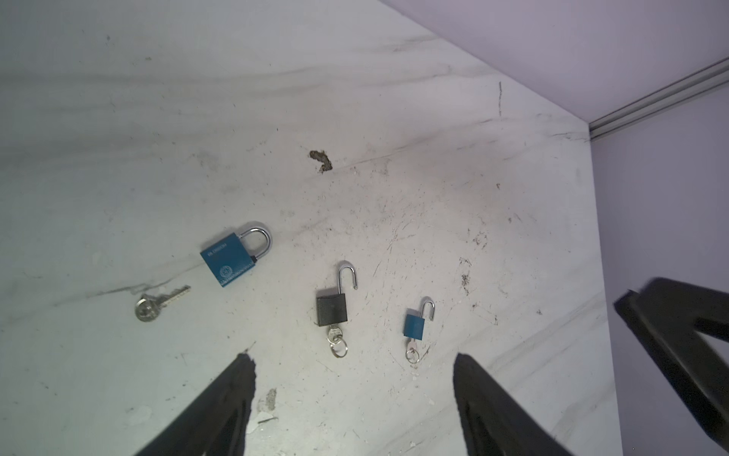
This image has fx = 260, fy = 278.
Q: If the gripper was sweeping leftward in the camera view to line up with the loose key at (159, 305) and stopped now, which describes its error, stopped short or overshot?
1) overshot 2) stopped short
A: 2
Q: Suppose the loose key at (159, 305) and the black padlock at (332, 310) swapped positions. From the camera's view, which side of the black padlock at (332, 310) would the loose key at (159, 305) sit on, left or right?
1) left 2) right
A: 2
